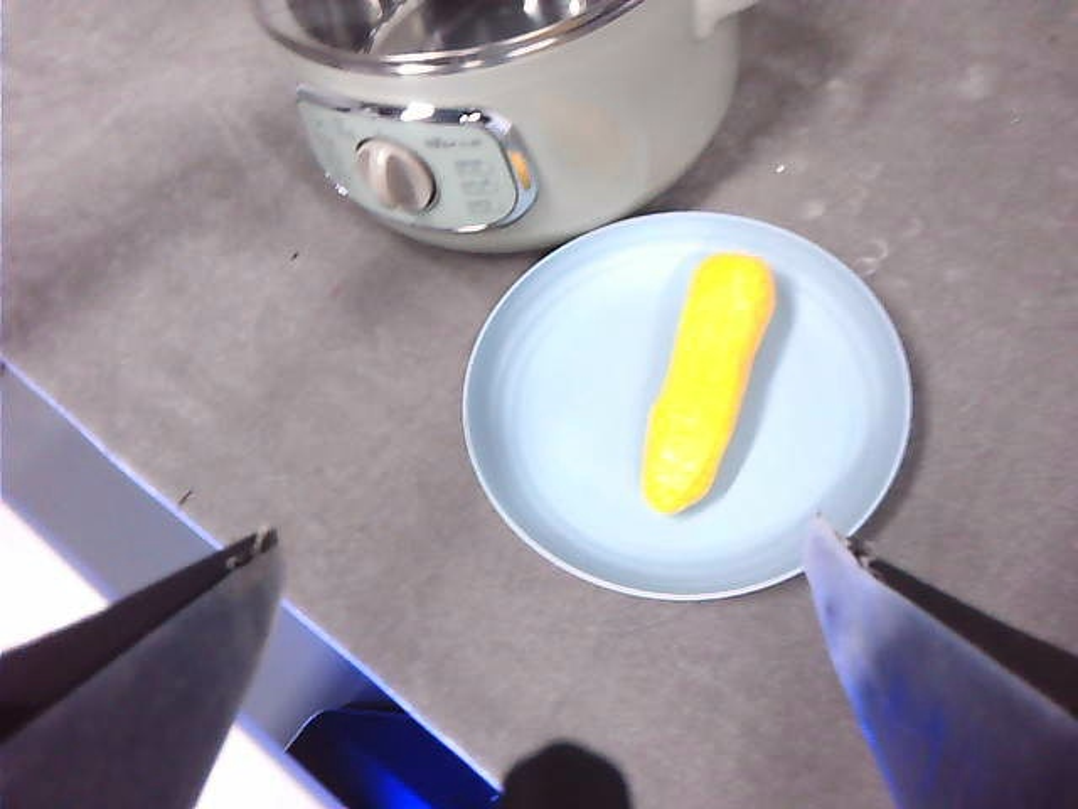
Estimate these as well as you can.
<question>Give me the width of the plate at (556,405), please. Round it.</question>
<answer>roughly 0.20 meters</answer>
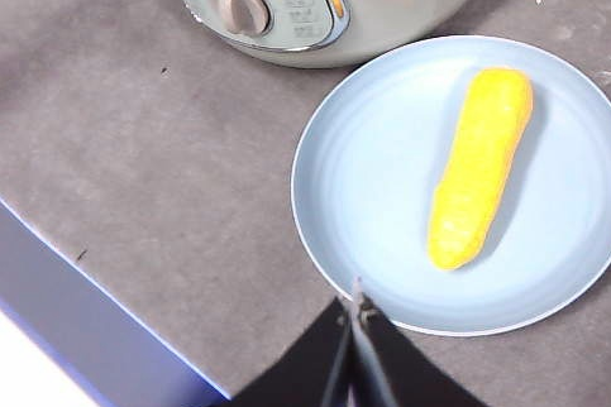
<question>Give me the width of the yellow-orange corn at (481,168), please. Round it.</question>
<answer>roughly 0.04 meters</answer>
